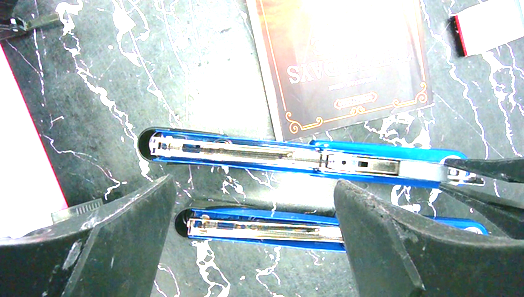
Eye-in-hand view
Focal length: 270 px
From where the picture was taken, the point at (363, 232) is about 109 millimeters away.
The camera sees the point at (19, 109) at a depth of 170 millimeters.
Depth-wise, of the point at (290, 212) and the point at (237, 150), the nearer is the point at (237, 150).
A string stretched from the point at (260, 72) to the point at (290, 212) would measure 125 millimeters.
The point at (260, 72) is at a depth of 226 millimeters.
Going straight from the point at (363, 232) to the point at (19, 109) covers 214 millimeters.
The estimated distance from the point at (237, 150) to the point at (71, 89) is 143 millimeters.
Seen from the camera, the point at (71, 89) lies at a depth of 212 millimeters.
